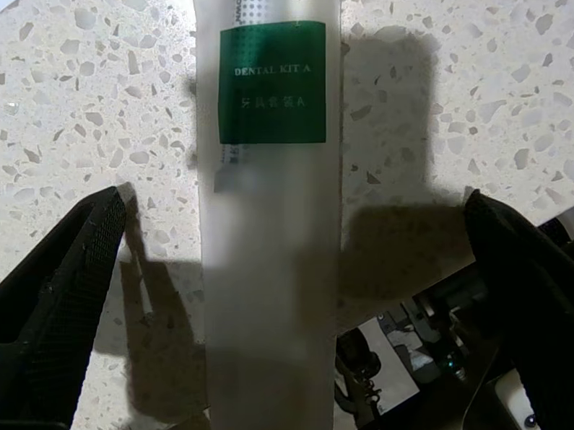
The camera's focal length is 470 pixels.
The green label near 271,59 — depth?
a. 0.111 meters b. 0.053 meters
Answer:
a
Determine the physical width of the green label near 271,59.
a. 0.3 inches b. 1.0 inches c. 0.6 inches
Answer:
b
